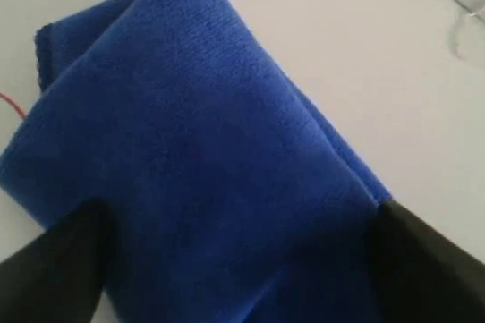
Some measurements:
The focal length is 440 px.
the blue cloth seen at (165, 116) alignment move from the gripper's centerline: 19 millimetres left; 34 millimetres up
